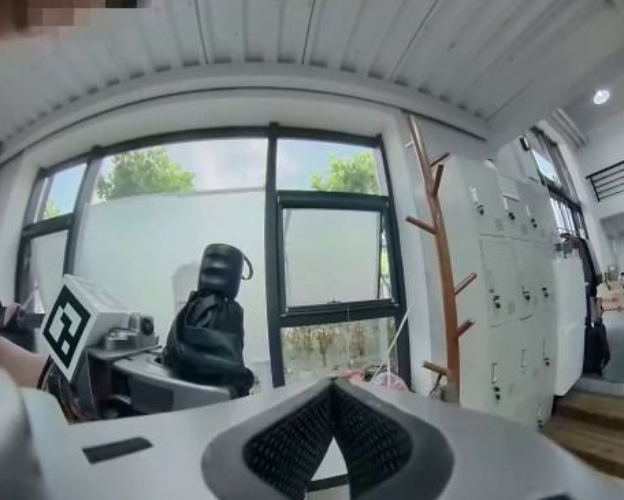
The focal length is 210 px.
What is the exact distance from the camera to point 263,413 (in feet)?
0.208

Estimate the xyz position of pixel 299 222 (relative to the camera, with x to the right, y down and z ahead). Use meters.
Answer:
(-0.095, -0.197, 1.494)

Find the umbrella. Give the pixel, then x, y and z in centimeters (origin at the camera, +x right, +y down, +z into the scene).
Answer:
(210,328), at (-8.1, 5.9, 14.9)

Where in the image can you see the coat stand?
(446, 281)

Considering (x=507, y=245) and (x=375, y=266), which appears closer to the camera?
(x=507, y=245)

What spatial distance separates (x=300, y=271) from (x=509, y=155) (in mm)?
2750

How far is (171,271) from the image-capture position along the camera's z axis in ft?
4.179

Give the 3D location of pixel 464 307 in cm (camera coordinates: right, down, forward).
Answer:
(75.3, 27.2, 83.1)

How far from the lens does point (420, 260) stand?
3.944 feet

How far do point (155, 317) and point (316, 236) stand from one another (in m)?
1.263

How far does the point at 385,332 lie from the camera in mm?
1459

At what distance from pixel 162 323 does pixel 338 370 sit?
4.170ft

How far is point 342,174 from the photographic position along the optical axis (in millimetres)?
1640

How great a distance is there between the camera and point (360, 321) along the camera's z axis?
142.9 centimetres

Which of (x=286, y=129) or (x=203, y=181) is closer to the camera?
(x=203, y=181)

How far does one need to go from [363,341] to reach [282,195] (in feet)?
3.962

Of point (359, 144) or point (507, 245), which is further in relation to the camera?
point (359, 144)

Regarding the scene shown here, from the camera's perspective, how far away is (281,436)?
0.059 m

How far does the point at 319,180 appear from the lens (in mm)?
1584
